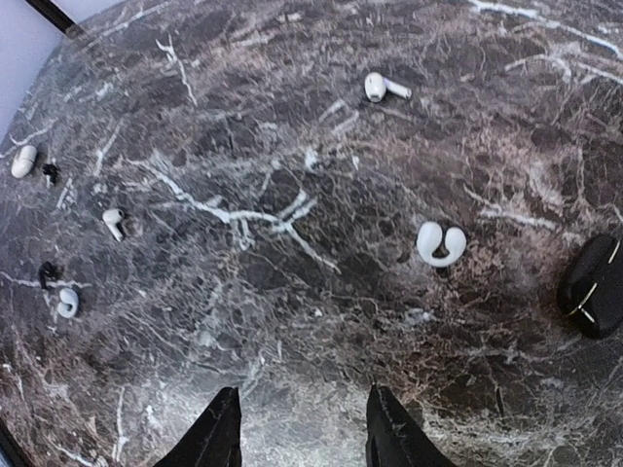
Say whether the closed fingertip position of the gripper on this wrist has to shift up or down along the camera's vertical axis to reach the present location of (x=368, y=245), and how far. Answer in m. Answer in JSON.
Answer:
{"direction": "up", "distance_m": 0.045}

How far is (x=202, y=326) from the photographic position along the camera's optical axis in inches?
8.17

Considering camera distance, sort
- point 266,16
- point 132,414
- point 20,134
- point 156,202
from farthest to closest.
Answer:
point 20,134 > point 266,16 > point 156,202 > point 132,414

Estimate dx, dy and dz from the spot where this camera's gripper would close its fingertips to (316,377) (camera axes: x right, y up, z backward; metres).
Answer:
(0.008, -0.028, -0.083)

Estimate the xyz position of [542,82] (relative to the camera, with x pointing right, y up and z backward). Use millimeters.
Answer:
(171, 108, -178)

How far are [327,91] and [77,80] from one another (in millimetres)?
431

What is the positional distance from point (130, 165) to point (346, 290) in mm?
228

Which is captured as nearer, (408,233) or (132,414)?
(408,233)

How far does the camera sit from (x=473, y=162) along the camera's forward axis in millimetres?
181

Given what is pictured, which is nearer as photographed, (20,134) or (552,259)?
(552,259)

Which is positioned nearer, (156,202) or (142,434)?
(142,434)

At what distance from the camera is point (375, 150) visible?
20.4cm

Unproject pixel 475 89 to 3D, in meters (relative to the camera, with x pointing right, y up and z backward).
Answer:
(0.119, 0.100, -0.194)

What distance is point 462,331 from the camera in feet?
0.518

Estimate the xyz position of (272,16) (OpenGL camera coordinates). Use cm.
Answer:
(-3.0, 21.6, -28.2)

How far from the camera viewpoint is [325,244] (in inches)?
7.76

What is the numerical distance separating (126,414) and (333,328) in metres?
0.179

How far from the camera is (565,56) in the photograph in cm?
17.6

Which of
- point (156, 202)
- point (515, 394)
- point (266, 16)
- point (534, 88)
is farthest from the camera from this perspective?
point (266, 16)

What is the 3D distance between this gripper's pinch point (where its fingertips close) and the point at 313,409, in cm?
9.0

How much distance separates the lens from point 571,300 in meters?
0.127

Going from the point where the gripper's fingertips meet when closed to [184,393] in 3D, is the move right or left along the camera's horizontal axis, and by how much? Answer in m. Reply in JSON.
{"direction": "left", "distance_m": 0.080}

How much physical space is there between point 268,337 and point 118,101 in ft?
1.046

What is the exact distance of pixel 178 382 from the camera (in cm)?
20.2

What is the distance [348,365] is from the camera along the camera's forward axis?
0.566ft

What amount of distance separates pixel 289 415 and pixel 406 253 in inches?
4.52

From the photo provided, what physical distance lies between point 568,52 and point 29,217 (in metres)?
0.599
